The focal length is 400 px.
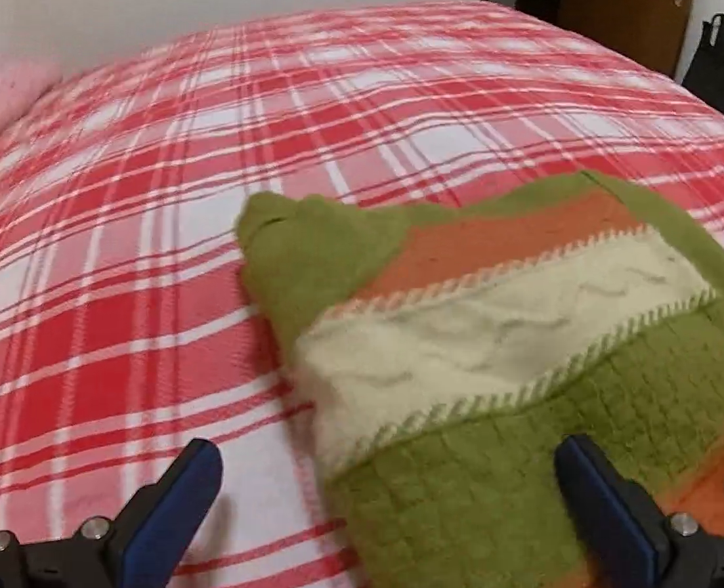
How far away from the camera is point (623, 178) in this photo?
24.0 centimetres

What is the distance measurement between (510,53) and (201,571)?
2.149 feet

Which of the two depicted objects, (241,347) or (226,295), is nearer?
(241,347)

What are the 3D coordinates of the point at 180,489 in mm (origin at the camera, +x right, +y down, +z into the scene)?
(-46, 47, 83)

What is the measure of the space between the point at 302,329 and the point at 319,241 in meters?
0.037

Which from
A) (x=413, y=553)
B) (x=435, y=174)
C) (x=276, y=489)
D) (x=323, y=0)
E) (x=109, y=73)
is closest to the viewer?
(x=413, y=553)

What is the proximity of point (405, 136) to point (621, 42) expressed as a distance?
2499mm

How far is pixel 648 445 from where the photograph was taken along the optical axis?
8.0 cm

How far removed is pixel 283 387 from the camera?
0.152 meters

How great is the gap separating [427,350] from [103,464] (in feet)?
0.436

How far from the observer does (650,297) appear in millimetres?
109

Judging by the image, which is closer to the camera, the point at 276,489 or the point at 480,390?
the point at 480,390

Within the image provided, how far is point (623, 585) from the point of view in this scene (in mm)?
53

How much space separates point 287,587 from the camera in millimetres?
100

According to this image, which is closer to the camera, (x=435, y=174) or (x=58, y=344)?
(x=58, y=344)

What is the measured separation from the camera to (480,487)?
0.251 feet

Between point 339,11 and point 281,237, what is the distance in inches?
39.82

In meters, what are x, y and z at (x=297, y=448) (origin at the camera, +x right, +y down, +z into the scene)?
(-0.023, 0.055, 0.134)

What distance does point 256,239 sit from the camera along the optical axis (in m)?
0.147

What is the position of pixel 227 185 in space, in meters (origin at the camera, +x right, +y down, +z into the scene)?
(-0.090, -0.074, 0.253)

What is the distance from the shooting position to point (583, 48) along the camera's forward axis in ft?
1.901

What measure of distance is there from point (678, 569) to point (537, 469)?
0.044 metres

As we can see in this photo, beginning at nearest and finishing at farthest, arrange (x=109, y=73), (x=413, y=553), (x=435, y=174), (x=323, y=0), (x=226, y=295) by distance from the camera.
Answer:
(x=413, y=553), (x=226, y=295), (x=435, y=174), (x=109, y=73), (x=323, y=0)
